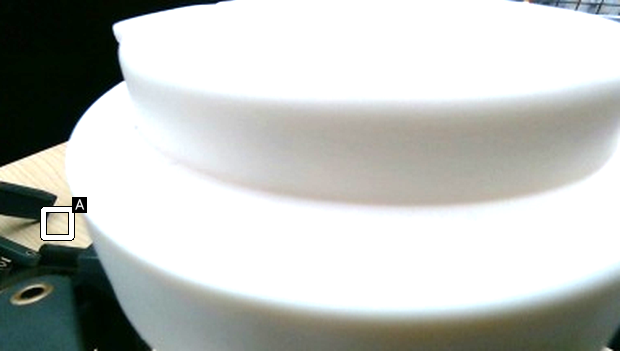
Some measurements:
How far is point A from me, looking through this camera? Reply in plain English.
It's 0.276 meters away.
